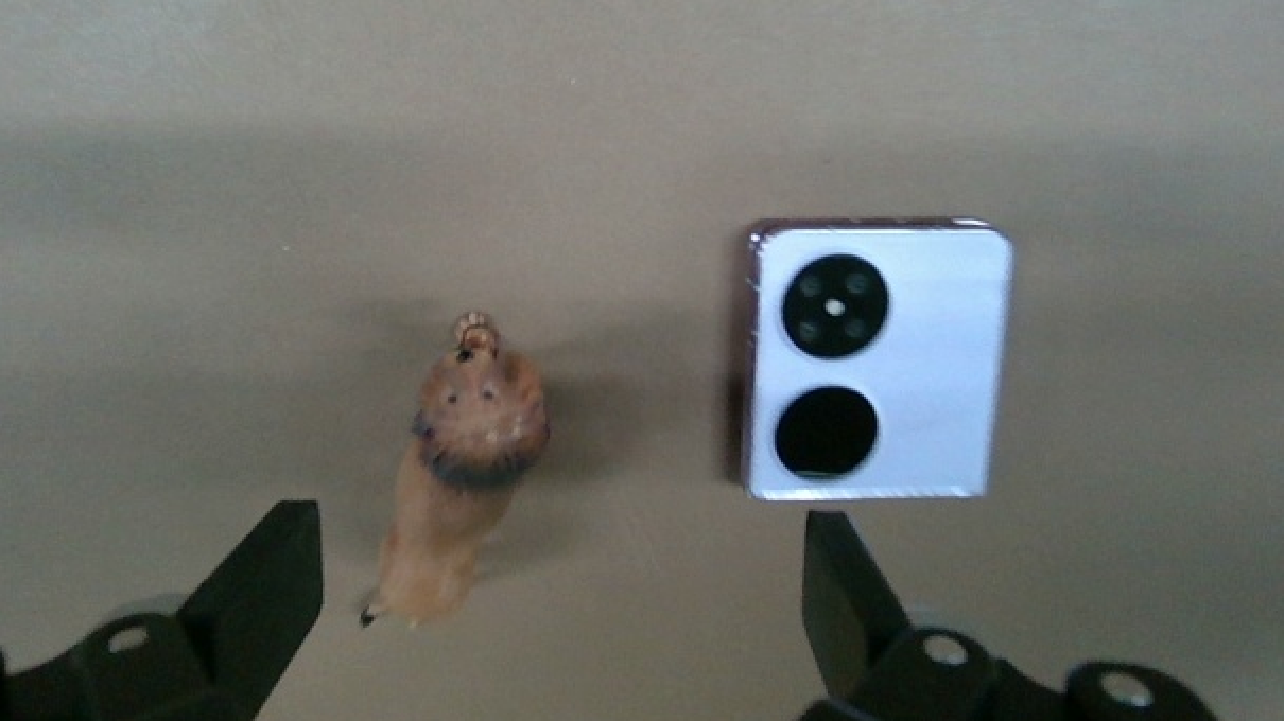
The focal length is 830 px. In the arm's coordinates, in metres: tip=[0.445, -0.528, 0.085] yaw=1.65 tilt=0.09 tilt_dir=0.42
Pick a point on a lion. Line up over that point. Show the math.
Lion: pixel (459, 471)
Where the gripper would land: (573, 398)
Offset right in the image: about -0.023 m
Offset up in the image: about 0.010 m, ignoring height (the point only appears below the landing spot because of the viewpoint)
Image right, in the arm's axes = (cos(yaw), sin(yaw)) = (cos(1.65), sin(1.65)) = (-0.079, 0.997)
Image up, in the arm's axes = (-sin(yaw), cos(yaw)) = (-0.997, -0.079)
Move = offset right * image right + offset up * image up = -0.023 * (-0.079, 0.997) + 0.010 * (-0.997, -0.079) = (-0.008, -0.024) m
Target = tip + move = (0.445, -0.528) + (-0.008, -0.024) = (0.437, -0.552) m
Length of the move = sqrt((-0.008)^2 + (-0.024)^2) = 0.025 m
Lined up already (within 0.02 m)? 0.025 >= 0.02, so no
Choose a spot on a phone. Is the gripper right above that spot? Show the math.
Phone: pixel (875, 359)
Where the gripper would land: (573, 398)
Offset right in the image: about 0.088 m
Offset up in the image: about 0.016 m
Image right, in the arm's axes = (cos(yaw), sin(yaw)) = (cos(1.65), sin(1.65)) = (-0.079, 0.997)
Image up, in the arm's axes = (-sin(yaw), cos(yaw)) = (-0.997, -0.079)
Move = offset right * image right + offset up * image up = 0.088 * (-0.079, 0.997) + 0.016 * (-0.997, -0.079) = (-0.023, 0.086) m
Target = tip + move = (0.445, -0.528) + (-0.023, 0.086) = (0.422, -0.442) m
Length of the move = sqrt((-0.023)^2 + 0.086^2) = 0.089 m
Lined up (within 0.02 m)? 0.089 >= 0.02, so no
